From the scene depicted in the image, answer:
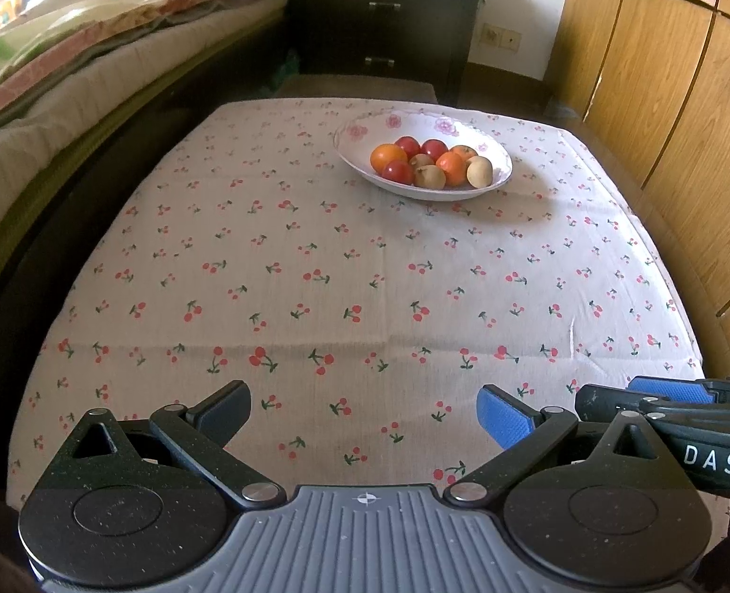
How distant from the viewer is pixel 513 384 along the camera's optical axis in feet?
0.707

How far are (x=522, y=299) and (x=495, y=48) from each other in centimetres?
147.4

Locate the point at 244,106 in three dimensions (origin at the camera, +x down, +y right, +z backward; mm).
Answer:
(-296, -186, -471)

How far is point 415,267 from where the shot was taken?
275 millimetres

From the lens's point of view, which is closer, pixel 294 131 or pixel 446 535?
pixel 446 535

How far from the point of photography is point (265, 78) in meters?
0.754

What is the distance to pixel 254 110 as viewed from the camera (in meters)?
0.460

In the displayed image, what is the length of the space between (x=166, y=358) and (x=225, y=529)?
19.3cm

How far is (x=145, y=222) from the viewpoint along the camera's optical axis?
11.23 inches

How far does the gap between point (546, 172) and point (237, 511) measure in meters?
0.470

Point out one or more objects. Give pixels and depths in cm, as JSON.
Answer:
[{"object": "white bowl", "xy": [358, 143], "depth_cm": 36.5}, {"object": "fruits", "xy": [429, 164], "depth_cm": 32.3}]

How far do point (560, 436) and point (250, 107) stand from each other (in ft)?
1.827

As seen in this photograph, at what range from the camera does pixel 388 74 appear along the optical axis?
992 millimetres

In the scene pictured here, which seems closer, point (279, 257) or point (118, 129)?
point (279, 257)

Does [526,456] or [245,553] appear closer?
[245,553]

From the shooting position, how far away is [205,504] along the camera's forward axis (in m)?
0.052

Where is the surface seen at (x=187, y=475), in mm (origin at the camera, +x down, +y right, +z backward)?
(37, -37, -60)

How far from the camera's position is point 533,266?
0.287m
